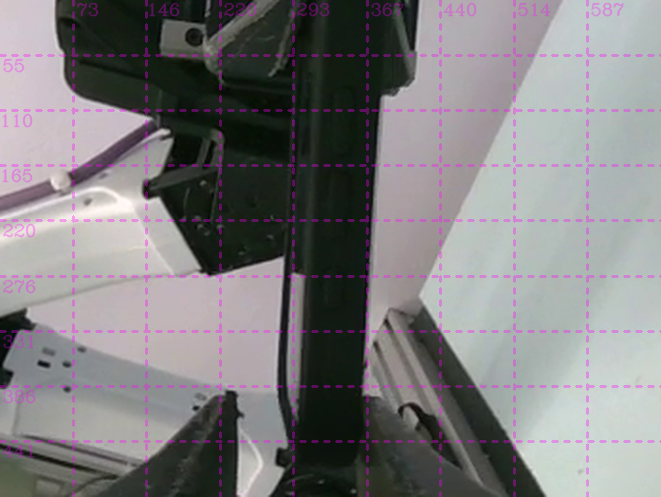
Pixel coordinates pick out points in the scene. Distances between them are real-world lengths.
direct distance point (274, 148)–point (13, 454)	56 cm.
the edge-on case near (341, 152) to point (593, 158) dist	47 cm.
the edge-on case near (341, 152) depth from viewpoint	13 cm.
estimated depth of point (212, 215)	36 cm.
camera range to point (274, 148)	34 cm.
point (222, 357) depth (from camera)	84 cm.
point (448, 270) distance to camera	74 cm.
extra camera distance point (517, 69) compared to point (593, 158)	22 cm.
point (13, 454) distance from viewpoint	74 cm.
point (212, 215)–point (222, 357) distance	51 cm.
